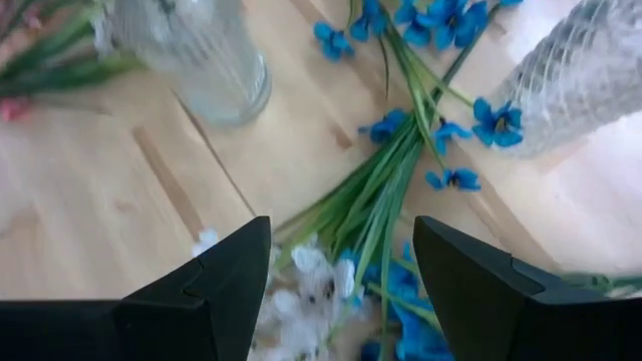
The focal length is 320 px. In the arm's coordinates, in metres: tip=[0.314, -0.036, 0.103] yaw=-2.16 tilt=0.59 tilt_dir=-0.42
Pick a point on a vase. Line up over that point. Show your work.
Vase: at (574, 84)
Spot straight below the gripper: (351, 240)
Offset right in the image ≈ 0.100 m
Offset up in the image ≈ 0.064 m
Image right, in the arm's axes = (cos(yaw), sin(yaw)) = (cos(-2.16), sin(-2.16)) = (-0.556, -0.831)
Image up, in the arm's axes = (-sin(yaw), cos(yaw)) = (0.831, -0.556)
Move = offset right · image right + offset up · image up = 0.100 · (-0.556, -0.831) + 0.064 · (0.831, -0.556) = (-0.002, -0.119) m
New position = tip + move = (0.314, -0.036) + (-0.002, -0.119) = (0.312, -0.155) m
Distance to move = √((-0.002)² + (-0.119)²) = 0.119 m
Already lined up (within 0.02 m)? 0.119 ≥ 0.02, so no
